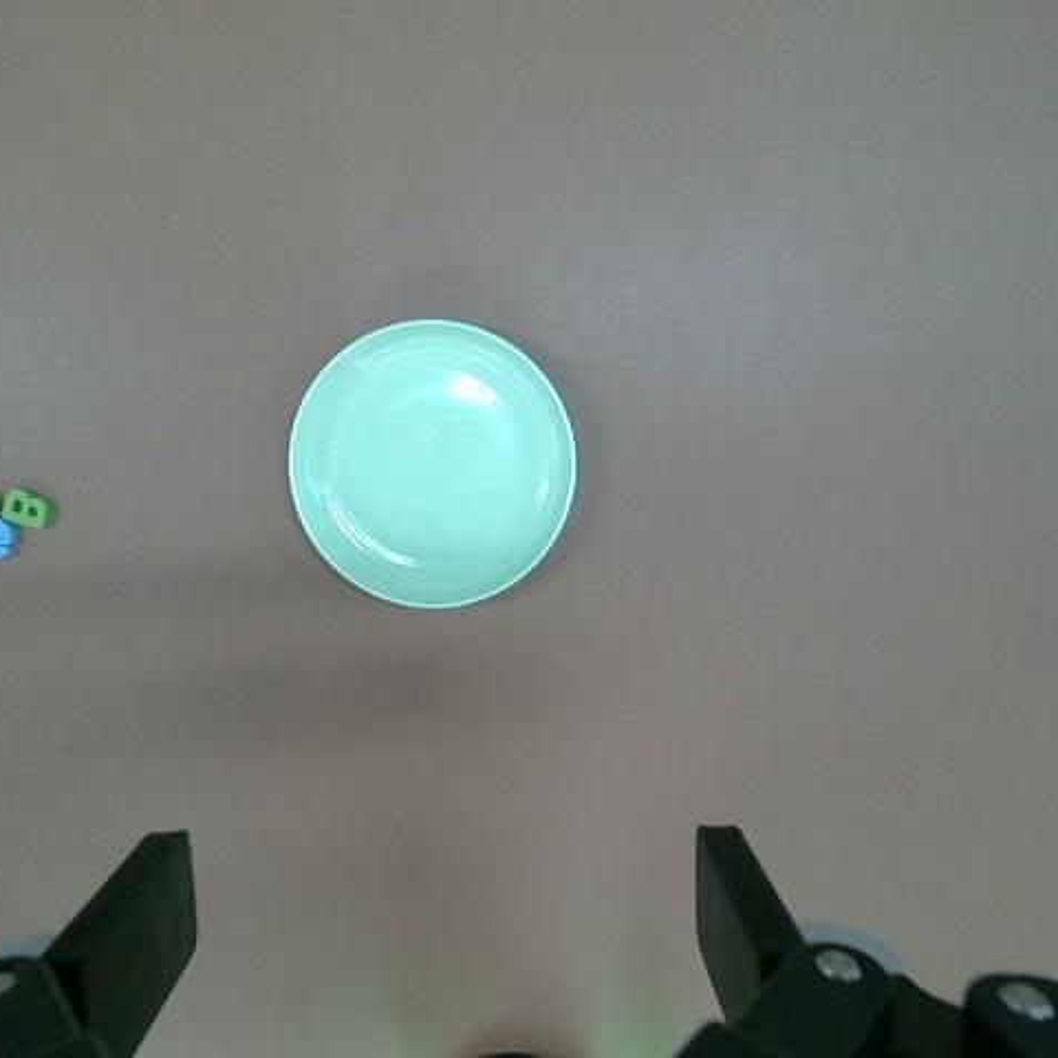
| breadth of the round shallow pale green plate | 197 millimeters. |
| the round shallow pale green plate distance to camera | 607 millimeters. |
